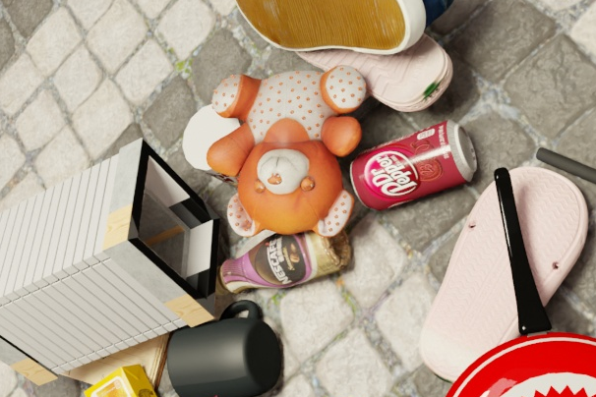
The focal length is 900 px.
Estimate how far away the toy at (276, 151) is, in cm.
89.9
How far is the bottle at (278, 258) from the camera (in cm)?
96.2
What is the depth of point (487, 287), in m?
0.80
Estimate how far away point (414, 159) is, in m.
0.86
